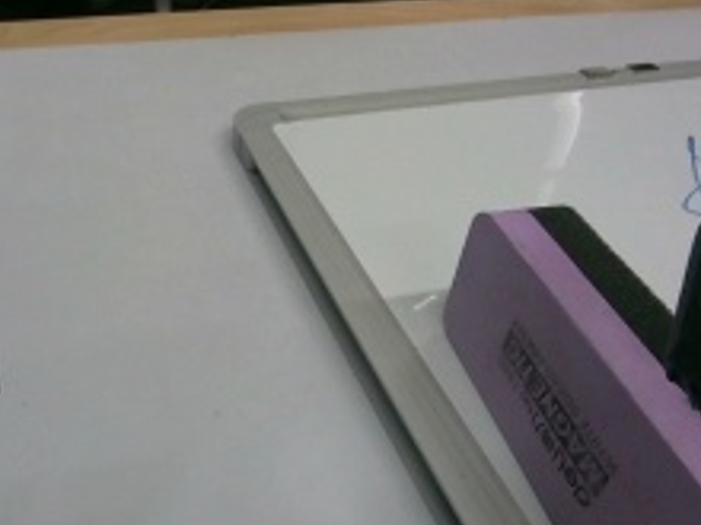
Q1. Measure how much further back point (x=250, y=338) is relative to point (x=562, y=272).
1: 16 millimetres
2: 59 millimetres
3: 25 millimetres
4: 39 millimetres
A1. 4: 39 millimetres

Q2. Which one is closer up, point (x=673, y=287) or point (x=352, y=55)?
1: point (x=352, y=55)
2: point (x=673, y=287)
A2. 2: point (x=673, y=287)

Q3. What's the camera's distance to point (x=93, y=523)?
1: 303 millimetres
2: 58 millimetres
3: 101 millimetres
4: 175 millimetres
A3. 4: 175 millimetres

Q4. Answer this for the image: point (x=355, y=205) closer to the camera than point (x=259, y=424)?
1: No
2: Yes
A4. 1: No

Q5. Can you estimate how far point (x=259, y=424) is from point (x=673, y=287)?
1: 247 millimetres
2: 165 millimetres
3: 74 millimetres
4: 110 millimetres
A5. 2: 165 millimetres

